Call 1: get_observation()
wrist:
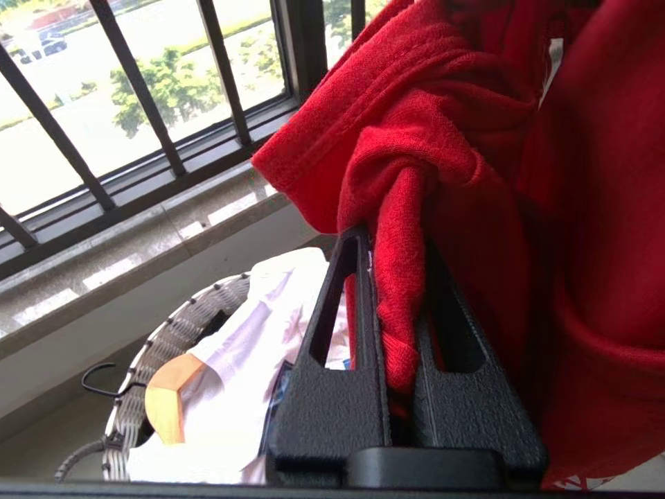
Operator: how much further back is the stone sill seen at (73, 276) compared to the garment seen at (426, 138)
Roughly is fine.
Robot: 610 mm
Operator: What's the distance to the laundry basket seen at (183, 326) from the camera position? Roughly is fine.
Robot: 652 mm
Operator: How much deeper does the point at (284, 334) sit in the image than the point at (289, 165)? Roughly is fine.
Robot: 458 mm
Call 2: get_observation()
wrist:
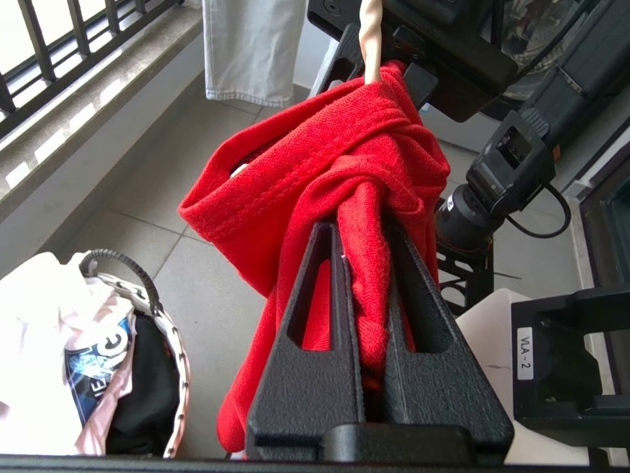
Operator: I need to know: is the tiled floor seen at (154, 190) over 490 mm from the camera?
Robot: Yes
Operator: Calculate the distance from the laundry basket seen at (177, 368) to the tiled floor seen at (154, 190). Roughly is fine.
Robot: 683 mm
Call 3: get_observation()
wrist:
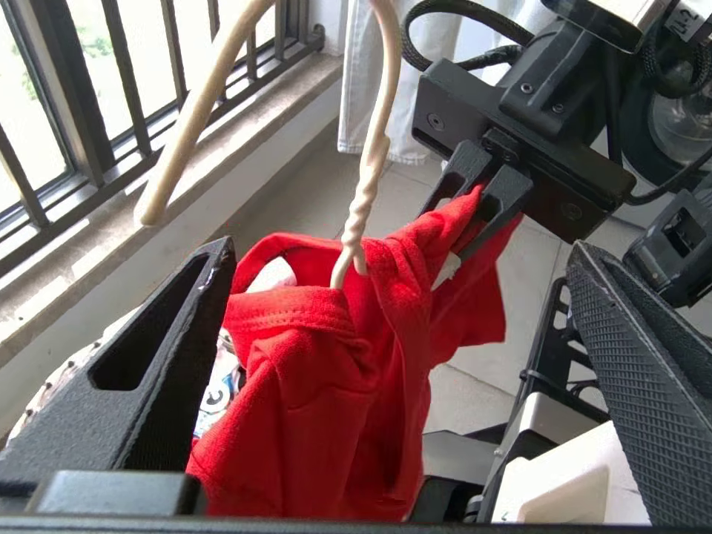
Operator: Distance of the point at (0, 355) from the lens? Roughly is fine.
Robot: 760 mm
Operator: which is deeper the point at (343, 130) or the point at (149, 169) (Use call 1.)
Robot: The point at (149, 169)
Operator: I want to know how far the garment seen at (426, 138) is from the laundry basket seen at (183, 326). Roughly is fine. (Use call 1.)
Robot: 599 mm
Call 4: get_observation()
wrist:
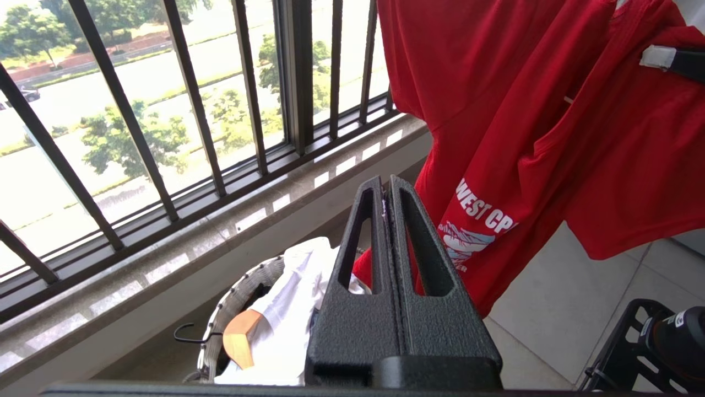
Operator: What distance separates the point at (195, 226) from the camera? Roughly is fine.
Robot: 909 mm
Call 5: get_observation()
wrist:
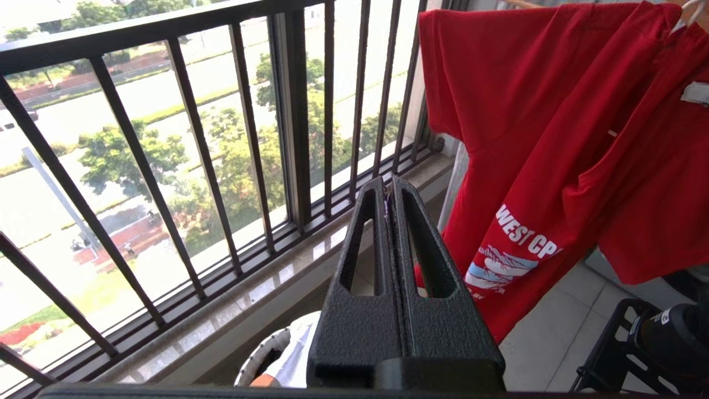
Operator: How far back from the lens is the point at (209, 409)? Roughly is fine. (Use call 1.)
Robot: 587 mm
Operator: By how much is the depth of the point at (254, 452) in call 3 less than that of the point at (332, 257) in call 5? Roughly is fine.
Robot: 1305 mm
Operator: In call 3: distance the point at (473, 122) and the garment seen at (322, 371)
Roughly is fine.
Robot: 157 mm
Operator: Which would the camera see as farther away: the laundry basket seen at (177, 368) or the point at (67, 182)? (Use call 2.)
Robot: The point at (67, 182)
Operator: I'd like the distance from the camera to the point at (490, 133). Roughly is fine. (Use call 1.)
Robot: 129 mm
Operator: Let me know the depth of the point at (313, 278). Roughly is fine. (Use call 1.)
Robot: 633 mm
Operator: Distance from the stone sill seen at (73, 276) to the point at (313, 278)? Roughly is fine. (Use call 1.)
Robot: 400 mm
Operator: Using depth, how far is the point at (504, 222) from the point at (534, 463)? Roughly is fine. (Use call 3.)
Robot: 340 mm
